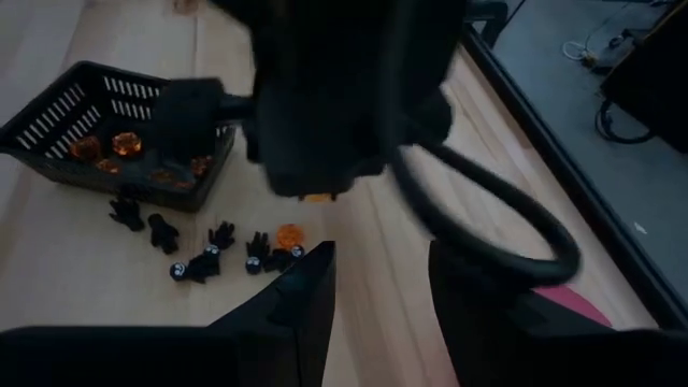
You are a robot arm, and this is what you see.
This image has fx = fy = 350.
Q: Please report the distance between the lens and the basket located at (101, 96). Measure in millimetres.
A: around 320 mm
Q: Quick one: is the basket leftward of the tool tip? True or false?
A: true
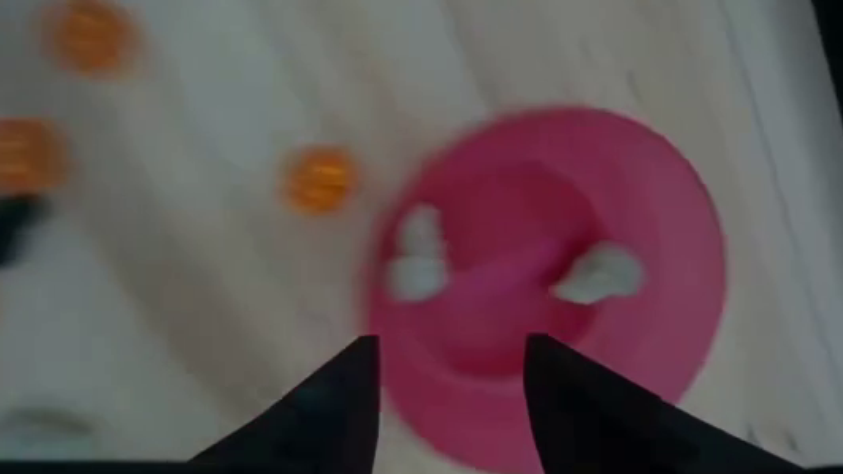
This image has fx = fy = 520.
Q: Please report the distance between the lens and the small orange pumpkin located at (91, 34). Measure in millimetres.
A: around 161 mm
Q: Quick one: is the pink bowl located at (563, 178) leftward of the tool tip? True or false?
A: false
